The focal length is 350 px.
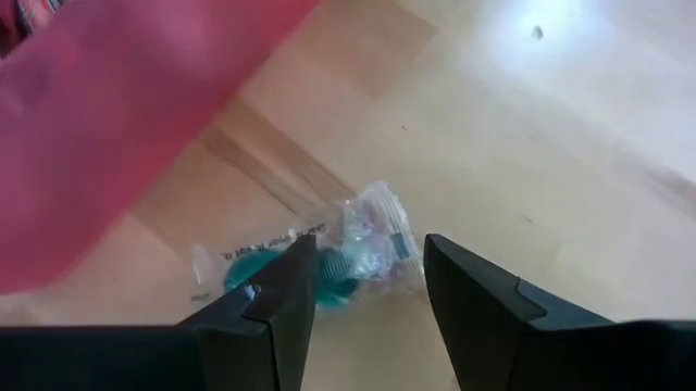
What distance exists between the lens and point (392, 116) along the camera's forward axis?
138mm

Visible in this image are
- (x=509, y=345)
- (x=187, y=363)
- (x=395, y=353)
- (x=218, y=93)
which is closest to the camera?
(x=187, y=363)

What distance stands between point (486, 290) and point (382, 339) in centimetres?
5.5

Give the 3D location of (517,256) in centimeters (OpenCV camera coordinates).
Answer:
(6.0, 2.2, 12.3)

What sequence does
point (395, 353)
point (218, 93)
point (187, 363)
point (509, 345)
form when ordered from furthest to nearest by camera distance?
point (218, 93), point (395, 353), point (509, 345), point (187, 363)

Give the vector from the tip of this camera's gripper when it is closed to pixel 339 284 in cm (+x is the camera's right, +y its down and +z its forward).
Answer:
(-1.2, 1.1, 0.7)

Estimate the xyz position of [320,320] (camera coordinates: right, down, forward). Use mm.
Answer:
(-8, 42, 118)

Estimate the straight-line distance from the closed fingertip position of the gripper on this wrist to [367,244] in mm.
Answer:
11

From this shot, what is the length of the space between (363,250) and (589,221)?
82mm

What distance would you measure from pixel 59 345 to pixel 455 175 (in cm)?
12.1

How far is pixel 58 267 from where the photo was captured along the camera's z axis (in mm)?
124

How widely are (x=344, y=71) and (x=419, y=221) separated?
68 mm

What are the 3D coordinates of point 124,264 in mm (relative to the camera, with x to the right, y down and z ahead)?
(-78, 25, 125)

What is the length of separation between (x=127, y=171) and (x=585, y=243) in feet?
0.55

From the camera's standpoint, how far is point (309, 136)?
0.14m

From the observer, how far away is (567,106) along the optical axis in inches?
5.44

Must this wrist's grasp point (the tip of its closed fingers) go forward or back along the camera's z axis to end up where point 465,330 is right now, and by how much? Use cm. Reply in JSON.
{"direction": "back", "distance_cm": 2.8}

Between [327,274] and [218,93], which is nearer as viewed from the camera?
[327,274]

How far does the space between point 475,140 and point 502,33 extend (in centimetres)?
5.2

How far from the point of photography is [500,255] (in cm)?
12.3

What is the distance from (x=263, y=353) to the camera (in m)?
0.05

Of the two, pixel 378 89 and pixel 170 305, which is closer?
pixel 170 305

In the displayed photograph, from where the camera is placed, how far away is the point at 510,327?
6.5 cm

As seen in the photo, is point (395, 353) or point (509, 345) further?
point (395, 353)

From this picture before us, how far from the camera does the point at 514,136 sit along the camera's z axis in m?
0.14

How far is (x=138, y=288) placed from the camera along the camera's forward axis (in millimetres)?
122

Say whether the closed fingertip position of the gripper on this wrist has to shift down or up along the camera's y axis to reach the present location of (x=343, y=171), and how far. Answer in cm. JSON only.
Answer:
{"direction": "up", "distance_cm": 2.7}
